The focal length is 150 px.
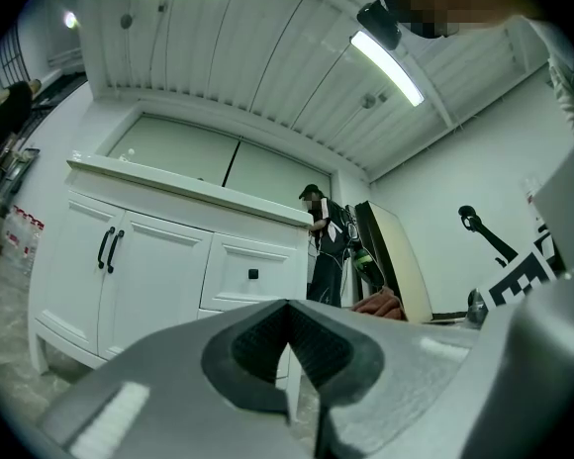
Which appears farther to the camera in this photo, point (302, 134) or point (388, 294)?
point (302, 134)

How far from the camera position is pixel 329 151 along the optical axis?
98.62 inches

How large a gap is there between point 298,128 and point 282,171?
2.626 ft

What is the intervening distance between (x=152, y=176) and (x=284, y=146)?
226.8 cm

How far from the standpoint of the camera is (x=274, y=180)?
2142 millimetres

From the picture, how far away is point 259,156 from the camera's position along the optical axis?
7.086 feet

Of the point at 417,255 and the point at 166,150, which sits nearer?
the point at 166,150

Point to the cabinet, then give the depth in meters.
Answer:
[154,268], 0.331 meters

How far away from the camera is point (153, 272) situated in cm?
32.7

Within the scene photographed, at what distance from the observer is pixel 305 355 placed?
8.5cm

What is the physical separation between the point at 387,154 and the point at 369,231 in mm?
1664

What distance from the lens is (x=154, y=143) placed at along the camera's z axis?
1462mm

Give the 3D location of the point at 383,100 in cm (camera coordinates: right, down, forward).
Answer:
(133.8, -176.5, 144.0)

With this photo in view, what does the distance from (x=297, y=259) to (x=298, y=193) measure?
6.086ft

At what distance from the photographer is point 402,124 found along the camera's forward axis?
5.537ft

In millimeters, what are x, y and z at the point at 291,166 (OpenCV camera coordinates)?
(77, -1055, 2379)

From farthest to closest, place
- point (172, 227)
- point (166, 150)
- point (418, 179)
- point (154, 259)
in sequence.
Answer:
point (418, 179), point (166, 150), point (172, 227), point (154, 259)

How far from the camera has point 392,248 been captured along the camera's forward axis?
168.2 centimetres
